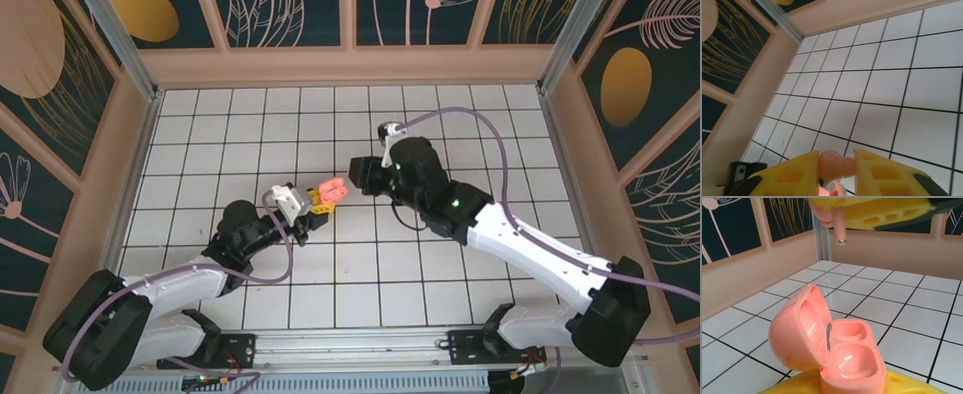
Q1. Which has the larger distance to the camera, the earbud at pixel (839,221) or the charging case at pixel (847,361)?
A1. the earbud

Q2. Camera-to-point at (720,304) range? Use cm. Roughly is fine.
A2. approximately 60 cm

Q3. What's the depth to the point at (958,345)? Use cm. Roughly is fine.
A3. approximately 37 cm

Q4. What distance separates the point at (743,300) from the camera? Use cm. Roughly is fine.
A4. approximately 65 cm

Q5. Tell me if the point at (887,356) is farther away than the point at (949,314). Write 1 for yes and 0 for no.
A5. 0

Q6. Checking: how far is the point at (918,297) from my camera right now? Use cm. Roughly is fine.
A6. approximately 53 cm

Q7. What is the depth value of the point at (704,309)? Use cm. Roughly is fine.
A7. approximately 57 cm

